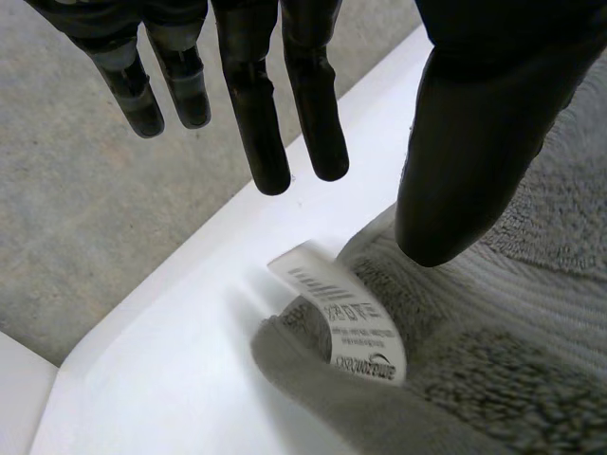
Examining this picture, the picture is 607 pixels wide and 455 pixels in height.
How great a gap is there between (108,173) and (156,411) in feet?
1.159

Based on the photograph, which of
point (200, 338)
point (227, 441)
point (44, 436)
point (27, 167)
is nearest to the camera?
point (227, 441)

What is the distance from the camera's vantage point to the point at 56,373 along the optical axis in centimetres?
47.8

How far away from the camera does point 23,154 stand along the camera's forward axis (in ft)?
1.495

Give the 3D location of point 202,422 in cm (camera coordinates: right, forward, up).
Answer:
(-6.0, 21.9, -11.4)

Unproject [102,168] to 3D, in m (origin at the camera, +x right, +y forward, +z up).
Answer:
(-0.269, 0.494, 0.084)

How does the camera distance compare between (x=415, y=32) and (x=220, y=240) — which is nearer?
(x=220, y=240)

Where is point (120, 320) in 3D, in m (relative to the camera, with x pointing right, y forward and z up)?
(-0.231, 0.465, -0.114)

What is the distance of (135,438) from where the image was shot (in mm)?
251

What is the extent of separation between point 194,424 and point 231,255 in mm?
194

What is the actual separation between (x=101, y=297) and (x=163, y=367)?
0.914 feet

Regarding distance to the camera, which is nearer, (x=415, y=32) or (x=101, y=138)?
(x=101, y=138)

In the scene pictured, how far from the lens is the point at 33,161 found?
461 millimetres

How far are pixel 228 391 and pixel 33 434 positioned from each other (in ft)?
0.947

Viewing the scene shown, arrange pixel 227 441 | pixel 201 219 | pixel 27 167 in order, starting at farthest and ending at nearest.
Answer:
pixel 201 219 → pixel 27 167 → pixel 227 441

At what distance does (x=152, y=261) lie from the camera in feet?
1.771

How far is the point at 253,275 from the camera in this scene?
32.7 centimetres

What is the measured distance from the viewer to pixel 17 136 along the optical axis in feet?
1.478

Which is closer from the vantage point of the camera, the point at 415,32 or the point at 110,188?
the point at 110,188

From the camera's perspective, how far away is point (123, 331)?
16.77 inches

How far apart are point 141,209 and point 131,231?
0.112 ft

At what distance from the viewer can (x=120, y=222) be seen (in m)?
0.515

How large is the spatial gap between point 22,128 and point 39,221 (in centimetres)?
11.6
